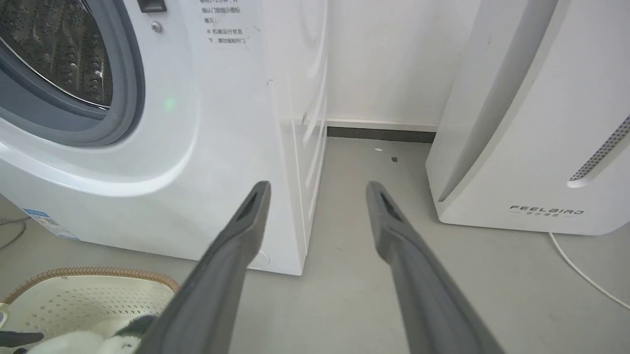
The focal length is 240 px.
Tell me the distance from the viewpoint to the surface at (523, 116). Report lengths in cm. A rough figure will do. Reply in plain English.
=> Close to 35 cm.
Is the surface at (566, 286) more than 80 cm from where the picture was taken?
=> nope
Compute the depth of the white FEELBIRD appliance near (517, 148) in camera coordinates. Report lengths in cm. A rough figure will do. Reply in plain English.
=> Maybe 39 cm.
